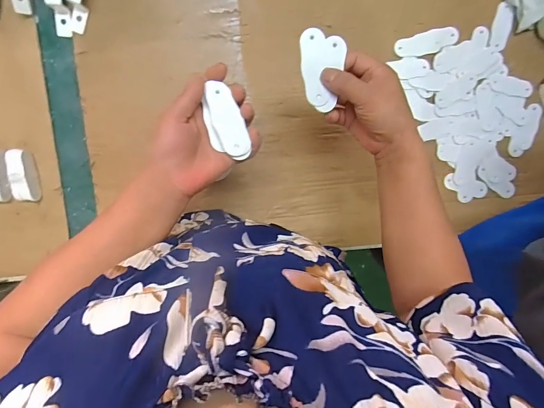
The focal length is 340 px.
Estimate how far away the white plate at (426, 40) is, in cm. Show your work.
Edge pixels: (395, 52), (459, 32)
Real size ≈ 10.5 cm
Size in the image = √((459 − 395)² + (52 − 32)²) = 67 px
Distance = focal length × real size / size in the image = 340 × 10.5 / 67 = 53.3 cm
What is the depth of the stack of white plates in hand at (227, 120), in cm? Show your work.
Edge pixels: (213, 80), (236, 160)
Real size ≈ 8.8 cm
Size in the image = √((236 − 213)² + (160 − 80)²) = 83 px
Distance = focal length × real size / size in the image = 340 × 8.8 / 83 = 36.0 cm
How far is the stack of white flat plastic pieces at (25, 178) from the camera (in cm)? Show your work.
Edge pixels: (18, 148), (27, 201)
Real size ≈ 8.1 cm
Size in the image = √((27 − 18)² + (201 − 148)²) = 54 px
Distance = focal length × real size / size in the image = 340 × 8.1 / 54 = 51.0 cm
